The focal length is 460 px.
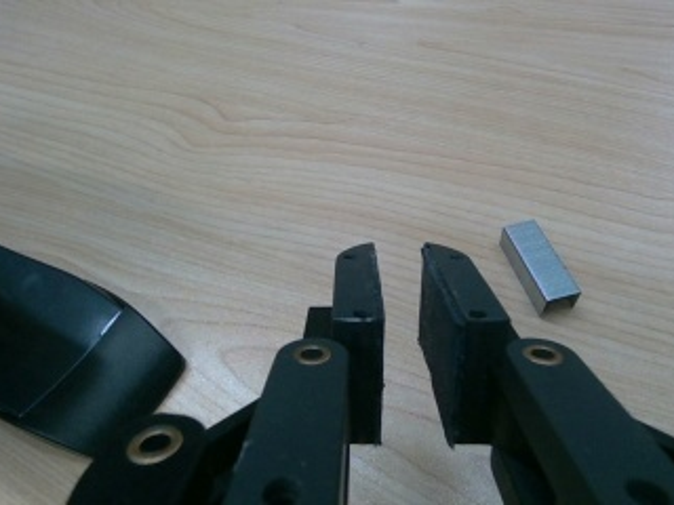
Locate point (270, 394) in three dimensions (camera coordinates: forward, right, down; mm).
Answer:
(61, -9, 19)

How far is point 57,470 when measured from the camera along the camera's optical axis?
0.469ft

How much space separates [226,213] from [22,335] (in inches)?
3.41

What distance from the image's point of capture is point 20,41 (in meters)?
0.353

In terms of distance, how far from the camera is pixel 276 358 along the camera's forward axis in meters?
0.069

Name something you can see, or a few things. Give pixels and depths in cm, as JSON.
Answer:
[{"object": "staple strip", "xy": [540, 264], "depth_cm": 15.6}]

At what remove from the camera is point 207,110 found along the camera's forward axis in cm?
26.1

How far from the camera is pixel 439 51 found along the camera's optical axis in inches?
10.67

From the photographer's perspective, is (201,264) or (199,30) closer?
(201,264)

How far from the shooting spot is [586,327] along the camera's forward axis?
0.148m

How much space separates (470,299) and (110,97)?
27.9cm

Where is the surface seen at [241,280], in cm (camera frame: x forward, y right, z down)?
(18.0, -3.7, 1.1)

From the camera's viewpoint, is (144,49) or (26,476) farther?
(144,49)

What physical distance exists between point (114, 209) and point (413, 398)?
16.2 cm

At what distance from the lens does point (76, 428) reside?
140mm

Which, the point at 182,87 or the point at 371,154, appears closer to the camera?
the point at 371,154

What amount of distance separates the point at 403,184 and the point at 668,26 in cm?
20.5

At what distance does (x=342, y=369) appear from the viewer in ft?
0.216
